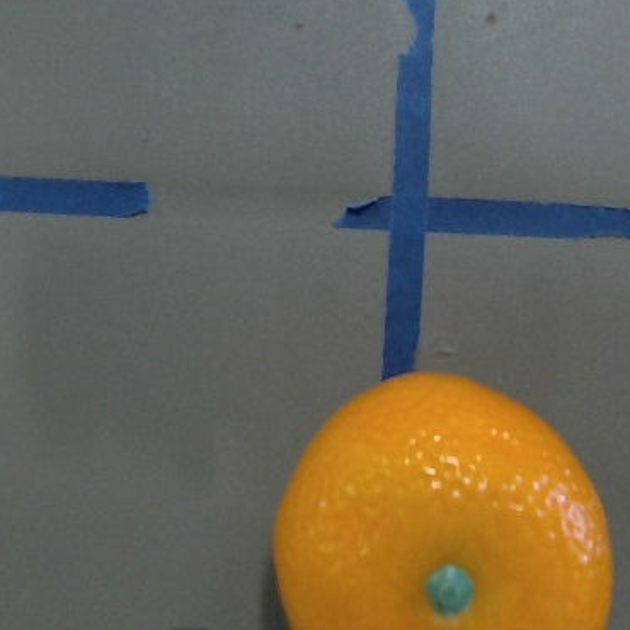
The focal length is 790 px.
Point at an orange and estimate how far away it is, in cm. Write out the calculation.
Pixel: (438, 509)
Edges: (283, 501), (598, 501)
Size in pixels = 598 − 283 = 315 px
True size ≈ 6.9 cm
Depth = focal length × true size / size in pixels = 790 × 6.9 / 315 = 17.3 cm
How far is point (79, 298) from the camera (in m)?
0.218
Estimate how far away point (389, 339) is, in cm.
21.6
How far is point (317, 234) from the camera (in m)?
0.220
